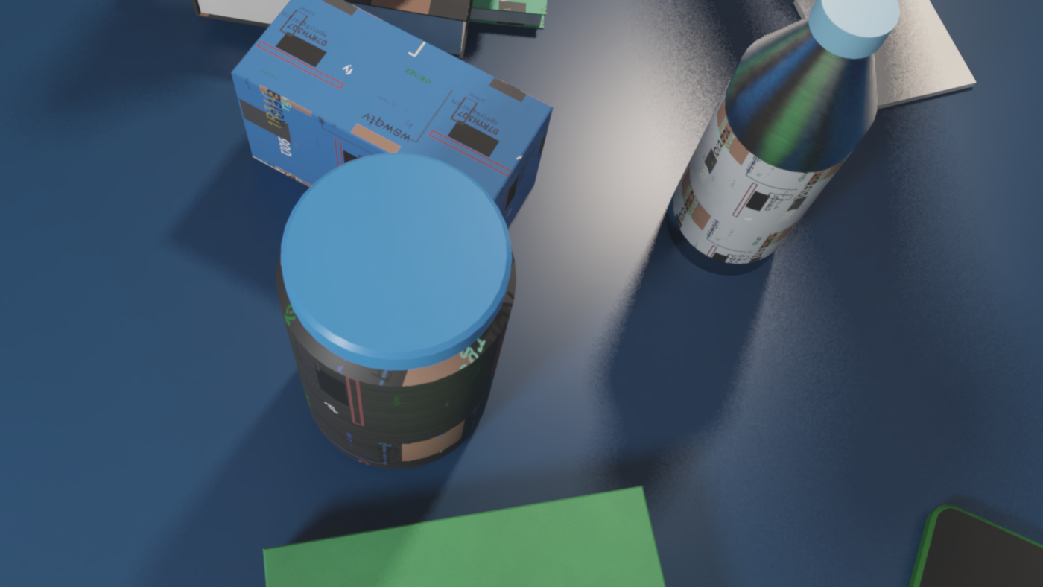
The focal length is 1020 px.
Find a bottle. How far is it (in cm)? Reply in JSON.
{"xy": [779, 135], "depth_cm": 41.5}
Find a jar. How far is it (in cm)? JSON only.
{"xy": [396, 305], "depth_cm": 34.5}
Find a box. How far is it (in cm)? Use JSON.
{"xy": [382, 102], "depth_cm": 46.0}
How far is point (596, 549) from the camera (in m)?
0.44
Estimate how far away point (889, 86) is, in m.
0.58
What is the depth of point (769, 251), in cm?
51.2
